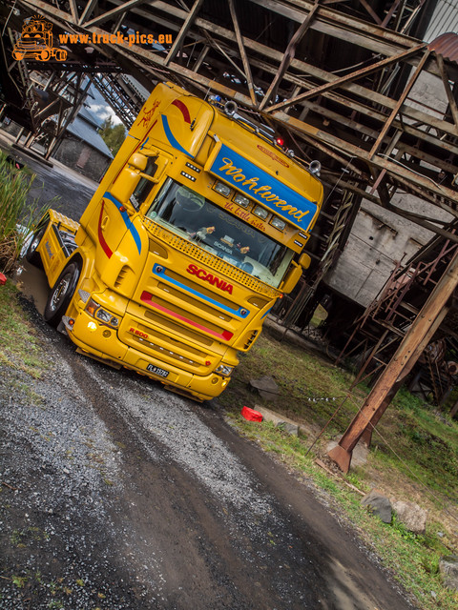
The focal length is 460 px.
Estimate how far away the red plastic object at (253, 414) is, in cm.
798.4
